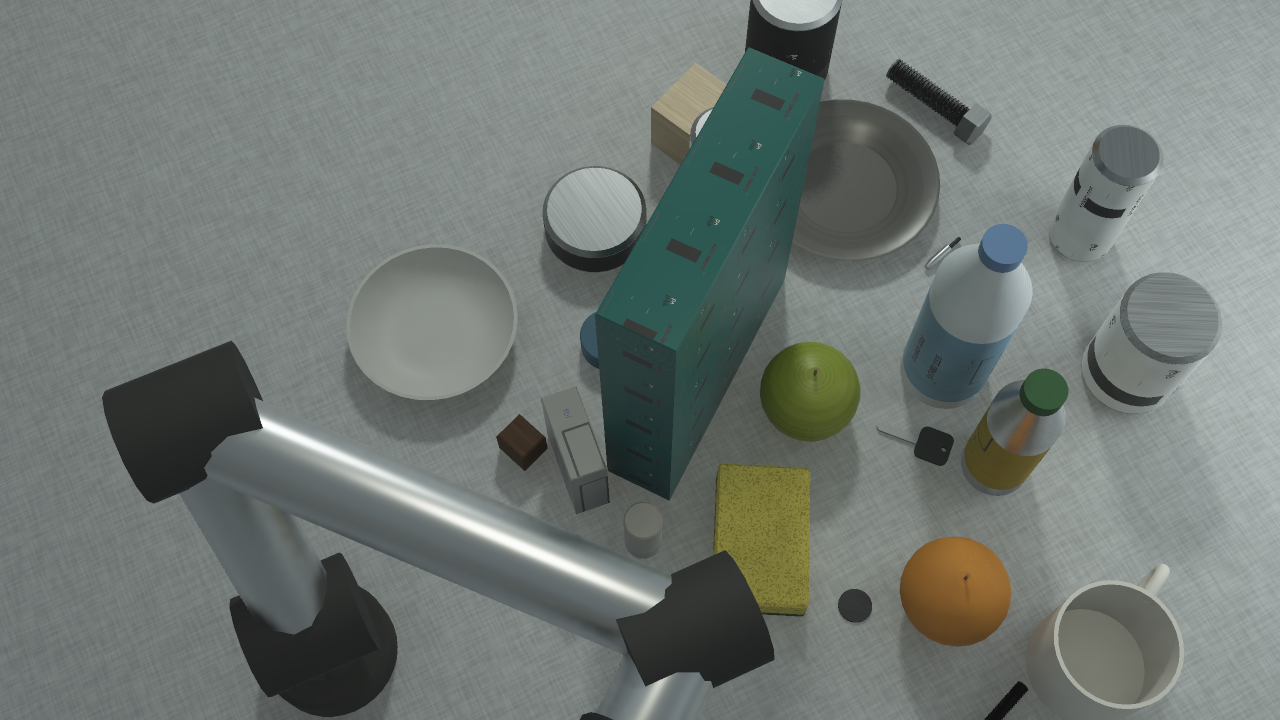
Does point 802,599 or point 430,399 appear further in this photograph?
point 430,399

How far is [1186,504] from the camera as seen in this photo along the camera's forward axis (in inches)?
43.67

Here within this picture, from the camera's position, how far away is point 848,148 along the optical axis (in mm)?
1229

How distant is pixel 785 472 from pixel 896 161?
30.4 centimetres

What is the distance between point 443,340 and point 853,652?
40.4cm

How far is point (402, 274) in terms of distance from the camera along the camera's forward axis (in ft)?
3.852

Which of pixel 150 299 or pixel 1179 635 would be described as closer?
pixel 1179 635

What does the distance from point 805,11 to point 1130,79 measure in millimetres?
316

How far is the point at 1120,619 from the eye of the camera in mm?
1064

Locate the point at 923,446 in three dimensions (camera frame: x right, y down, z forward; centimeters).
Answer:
(22.2, 6.8, 112.5)

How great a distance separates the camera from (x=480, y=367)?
114.4 centimetres

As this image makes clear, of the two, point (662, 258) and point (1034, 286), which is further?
point (1034, 286)

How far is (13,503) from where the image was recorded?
1114 mm

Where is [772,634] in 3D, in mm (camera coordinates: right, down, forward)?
(99, 204, 1072)

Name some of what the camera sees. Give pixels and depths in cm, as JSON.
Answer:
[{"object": "box", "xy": [704, 272], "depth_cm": 86.1}, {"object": "sponge", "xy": [766, 532], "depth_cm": 107.1}]

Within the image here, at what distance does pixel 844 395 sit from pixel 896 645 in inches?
7.45

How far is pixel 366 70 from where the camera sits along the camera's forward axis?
126.6cm

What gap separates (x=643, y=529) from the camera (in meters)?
1.046
